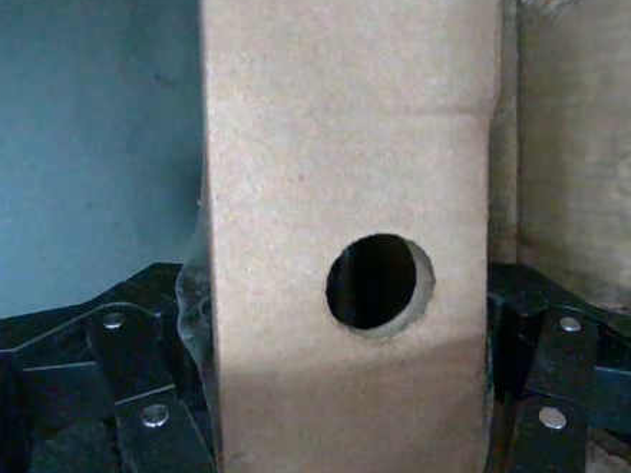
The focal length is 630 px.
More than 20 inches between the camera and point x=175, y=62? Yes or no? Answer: no
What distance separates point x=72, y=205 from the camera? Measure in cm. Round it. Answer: 24 centimeters
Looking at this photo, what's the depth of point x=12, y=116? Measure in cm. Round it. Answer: 23 centimeters
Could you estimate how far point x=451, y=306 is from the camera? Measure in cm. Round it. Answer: 12 centimeters
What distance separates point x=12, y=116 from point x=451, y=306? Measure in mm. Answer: 190 millimeters
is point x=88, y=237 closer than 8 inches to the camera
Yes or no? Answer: no
